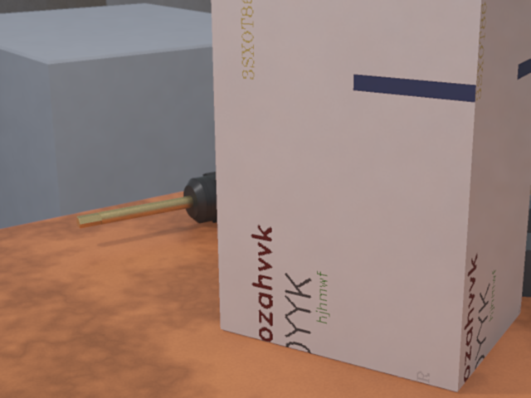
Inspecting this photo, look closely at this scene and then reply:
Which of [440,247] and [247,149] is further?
[247,149]

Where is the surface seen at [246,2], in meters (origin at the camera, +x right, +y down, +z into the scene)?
(-0.006, -0.060, 0.278)

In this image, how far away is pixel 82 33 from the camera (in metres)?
1.537

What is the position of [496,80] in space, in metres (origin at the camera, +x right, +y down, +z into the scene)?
(0.067, -0.034, 0.262)

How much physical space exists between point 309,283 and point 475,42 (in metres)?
0.095

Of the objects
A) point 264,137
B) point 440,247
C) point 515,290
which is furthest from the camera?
point 515,290

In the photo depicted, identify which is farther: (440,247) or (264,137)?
(264,137)

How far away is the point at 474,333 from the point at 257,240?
7.5 cm

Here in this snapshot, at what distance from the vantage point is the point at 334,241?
0.932 ft

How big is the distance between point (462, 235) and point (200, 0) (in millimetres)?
3324

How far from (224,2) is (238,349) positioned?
0.376 ft

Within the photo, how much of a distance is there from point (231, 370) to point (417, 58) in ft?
0.377

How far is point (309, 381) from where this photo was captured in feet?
0.931

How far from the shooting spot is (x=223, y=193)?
0.990 ft

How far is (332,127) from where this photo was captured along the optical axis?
0.274 metres

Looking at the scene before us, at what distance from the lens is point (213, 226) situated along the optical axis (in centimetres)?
42.4

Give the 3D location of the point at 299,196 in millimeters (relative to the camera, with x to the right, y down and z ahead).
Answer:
(11, -1, 286)

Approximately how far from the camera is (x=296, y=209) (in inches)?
11.35

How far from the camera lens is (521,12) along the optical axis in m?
0.273

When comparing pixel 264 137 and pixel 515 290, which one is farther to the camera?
pixel 515 290

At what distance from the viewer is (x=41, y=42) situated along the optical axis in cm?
143.3

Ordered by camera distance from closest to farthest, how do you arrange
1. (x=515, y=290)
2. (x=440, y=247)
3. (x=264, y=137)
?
(x=440, y=247), (x=264, y=137), (x=515, y=290)

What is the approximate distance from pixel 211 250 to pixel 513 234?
0.461 feet
